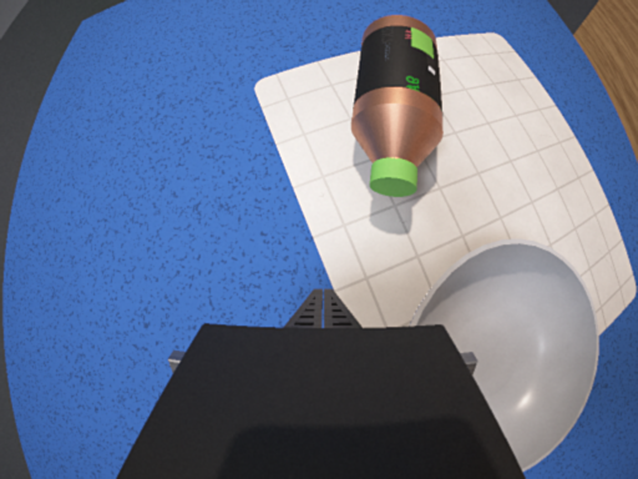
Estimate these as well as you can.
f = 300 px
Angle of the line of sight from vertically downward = 12°
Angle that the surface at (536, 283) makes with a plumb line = 40°
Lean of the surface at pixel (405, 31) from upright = 88°
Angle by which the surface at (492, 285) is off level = 39°
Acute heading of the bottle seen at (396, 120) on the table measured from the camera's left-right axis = 81°
